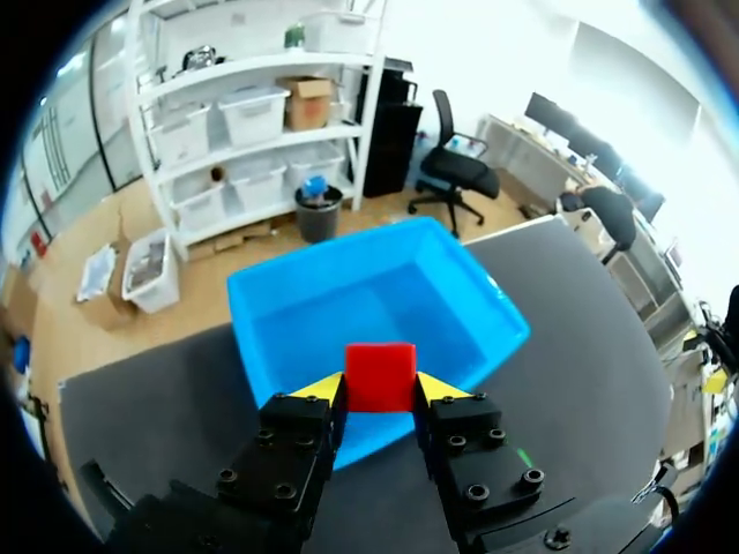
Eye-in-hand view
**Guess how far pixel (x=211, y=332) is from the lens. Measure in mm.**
~214 mm.

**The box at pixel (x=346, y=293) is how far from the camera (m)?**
~0.270 m.

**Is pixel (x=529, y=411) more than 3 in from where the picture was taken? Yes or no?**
Yes.

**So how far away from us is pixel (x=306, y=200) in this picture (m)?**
~1.156 m.

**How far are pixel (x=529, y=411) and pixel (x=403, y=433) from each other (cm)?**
~18.6 cm.

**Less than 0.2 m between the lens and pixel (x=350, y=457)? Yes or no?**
Yes.

